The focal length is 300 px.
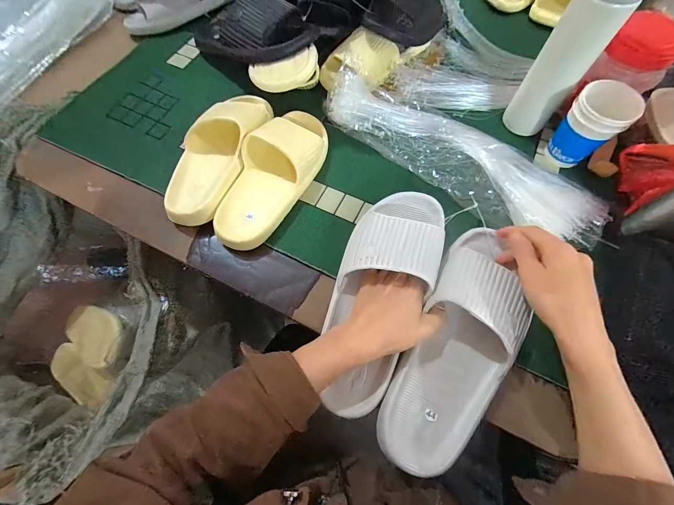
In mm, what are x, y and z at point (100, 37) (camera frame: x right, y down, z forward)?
(-486, -441, 620)

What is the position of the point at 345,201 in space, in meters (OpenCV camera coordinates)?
(0.013, -0.074, 0.441)

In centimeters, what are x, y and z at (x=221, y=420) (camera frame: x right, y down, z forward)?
(-10.3, 14.9, 26.7)

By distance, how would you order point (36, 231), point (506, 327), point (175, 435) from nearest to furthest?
point (175, 435), point (506, 327), point (36, 231)

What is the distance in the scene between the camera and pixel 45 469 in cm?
40.0

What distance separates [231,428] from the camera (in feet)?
0.867

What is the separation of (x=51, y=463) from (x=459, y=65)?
88.5cm

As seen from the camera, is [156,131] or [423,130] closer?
[423,130]

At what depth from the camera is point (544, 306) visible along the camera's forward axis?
0.290 m

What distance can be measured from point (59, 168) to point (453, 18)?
2.653 ft

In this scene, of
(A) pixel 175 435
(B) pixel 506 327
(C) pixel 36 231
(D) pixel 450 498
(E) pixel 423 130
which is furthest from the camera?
(C) pixel 36 231

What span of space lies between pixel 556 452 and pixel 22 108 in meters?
0.912

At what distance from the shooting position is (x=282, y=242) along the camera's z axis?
1.355 ft

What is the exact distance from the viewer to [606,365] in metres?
0.247

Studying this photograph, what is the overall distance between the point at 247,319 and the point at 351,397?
1.463ft

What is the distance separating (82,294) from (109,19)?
75.8cm

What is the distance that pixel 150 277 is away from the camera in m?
0.568

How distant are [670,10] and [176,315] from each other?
1165 mm

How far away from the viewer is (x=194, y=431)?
10.30 inches

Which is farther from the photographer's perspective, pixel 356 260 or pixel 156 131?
pixel 156 131

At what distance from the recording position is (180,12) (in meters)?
0.606

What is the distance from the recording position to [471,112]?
0.510 m

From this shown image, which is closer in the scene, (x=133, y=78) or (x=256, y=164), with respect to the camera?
(x=256, y=164)
